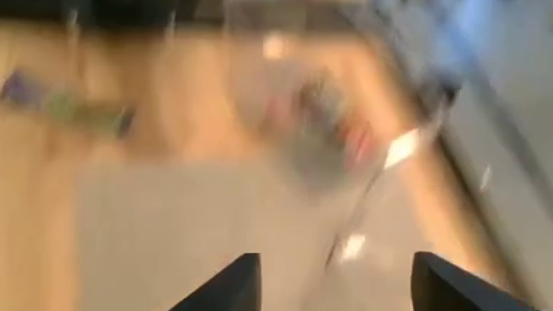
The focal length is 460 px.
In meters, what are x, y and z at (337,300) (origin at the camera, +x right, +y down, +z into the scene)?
(0.058, 0.138, 0.428)

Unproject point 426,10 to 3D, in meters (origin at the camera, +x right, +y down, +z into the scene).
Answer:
(0.772, -0.741, 2.393)

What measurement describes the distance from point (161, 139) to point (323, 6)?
325 millimetres

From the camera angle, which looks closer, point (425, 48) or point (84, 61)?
point (84, 61)

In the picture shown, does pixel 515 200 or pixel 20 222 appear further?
pixel 515 200

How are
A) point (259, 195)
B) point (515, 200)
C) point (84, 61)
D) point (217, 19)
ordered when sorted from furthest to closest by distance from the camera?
point (515, 200) > point (217, 19) > point (84, 61) > point (259, 195)

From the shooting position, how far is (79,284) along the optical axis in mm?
377

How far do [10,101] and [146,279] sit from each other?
227 mm

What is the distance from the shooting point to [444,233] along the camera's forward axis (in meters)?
0.51

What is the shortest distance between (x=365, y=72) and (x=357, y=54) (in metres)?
0.03

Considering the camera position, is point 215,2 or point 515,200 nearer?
point 215,2

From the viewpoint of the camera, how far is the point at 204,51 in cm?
57.4

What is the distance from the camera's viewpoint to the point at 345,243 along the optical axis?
468mm

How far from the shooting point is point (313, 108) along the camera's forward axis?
52.8cm

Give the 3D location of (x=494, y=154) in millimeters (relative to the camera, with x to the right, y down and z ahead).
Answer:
(912, -3, 1891)

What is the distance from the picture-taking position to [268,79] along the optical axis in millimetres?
575

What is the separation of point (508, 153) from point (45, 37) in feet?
6.15

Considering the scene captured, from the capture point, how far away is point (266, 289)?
41.7 cm

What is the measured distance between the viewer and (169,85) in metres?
0.53

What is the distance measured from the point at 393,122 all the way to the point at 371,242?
184mm

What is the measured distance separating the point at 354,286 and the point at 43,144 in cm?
32.8

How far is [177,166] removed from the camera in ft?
1.54

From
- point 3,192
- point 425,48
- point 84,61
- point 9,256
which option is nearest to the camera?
point 9,256
